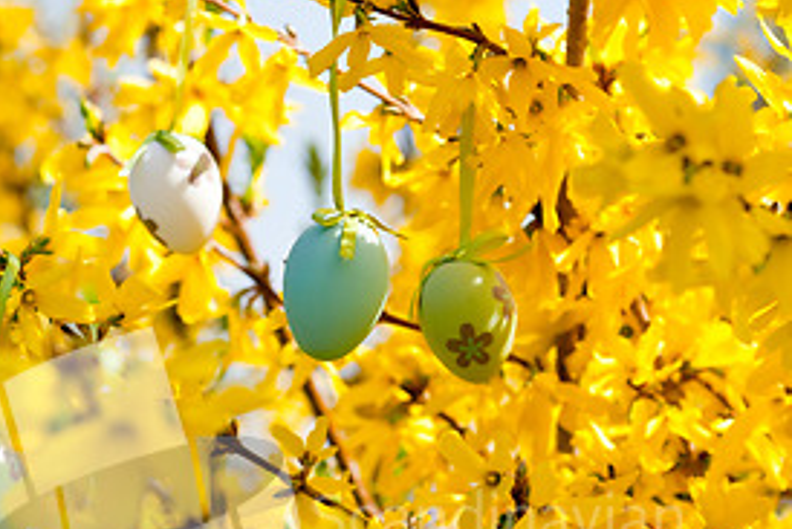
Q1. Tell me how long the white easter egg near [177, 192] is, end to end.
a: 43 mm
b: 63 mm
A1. a

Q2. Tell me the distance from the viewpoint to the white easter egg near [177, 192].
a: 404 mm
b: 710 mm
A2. b

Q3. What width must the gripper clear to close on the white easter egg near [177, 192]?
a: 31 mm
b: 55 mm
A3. a

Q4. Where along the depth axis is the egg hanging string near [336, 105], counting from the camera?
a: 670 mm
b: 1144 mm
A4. a

